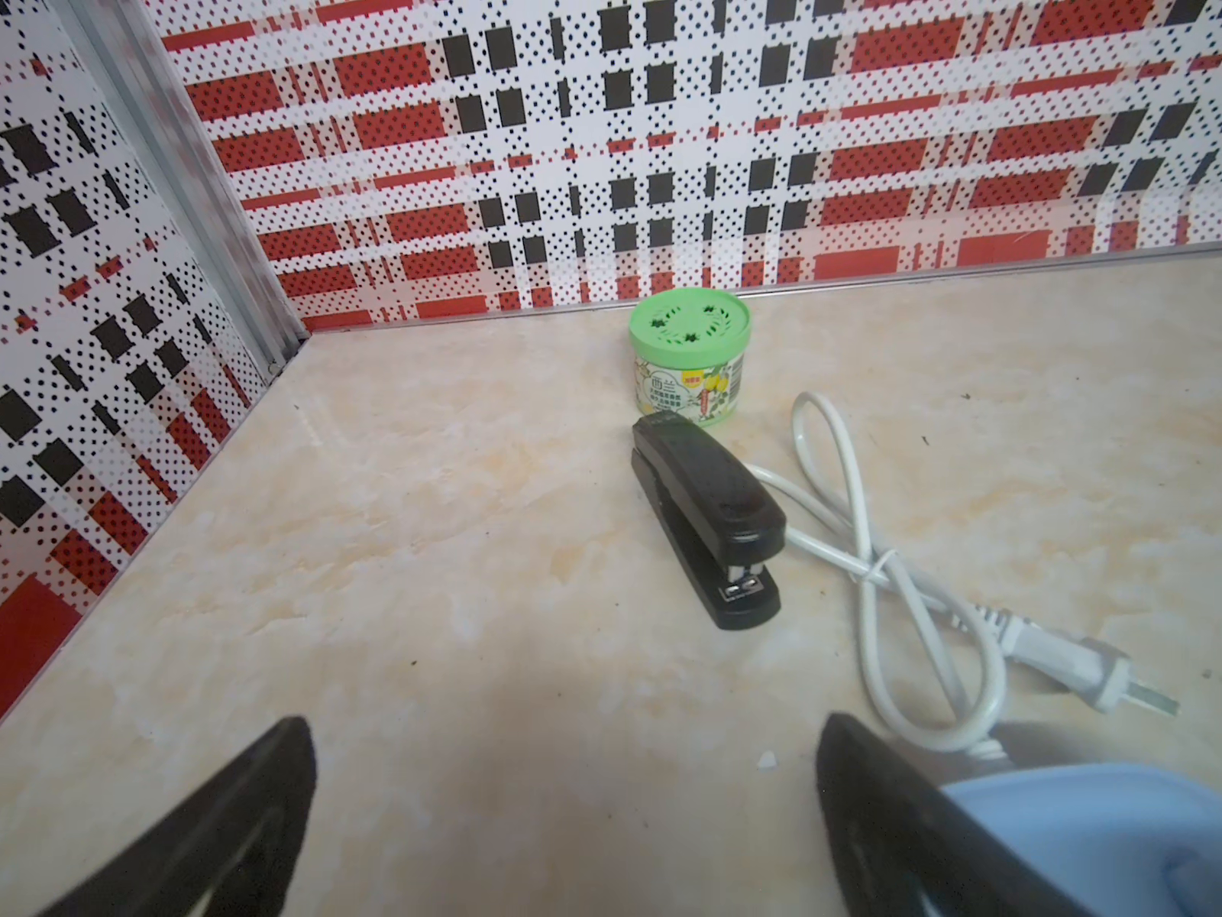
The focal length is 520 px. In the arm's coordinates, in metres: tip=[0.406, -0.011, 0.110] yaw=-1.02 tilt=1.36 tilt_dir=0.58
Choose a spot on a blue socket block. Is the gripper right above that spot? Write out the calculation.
Blue socket block: pixel (1107, 834)
Where the gripper would land: (612, 905)
Error right in the image ≈ 0.129 m
Error up in the image ≈ 0.002 m
Image right, in the arm's axes = (cos(yaw), sin(yaw)) = (cos(-1.02), sin(-1.02)) = (0.523, -0.852)
Image up, in the arm's axes = (-sin(yaw), cos(yaw)) = (0.852, 0.523)
Move = error right × image right + error up × image up = 0.129 × (0.523, -0.852) + 0.002 × (0.852, 0.523) = (0.069, -0.109) m
Target = tip + move = (0.406, -0.011) + (0.069, -0.109) = (0.475, -0.120) m
Length of the move = √(0.069² + (-0.109)²) = 0.129 m
Lined up (within 0.02 m)? 0.129 ≥ 0.02, so no
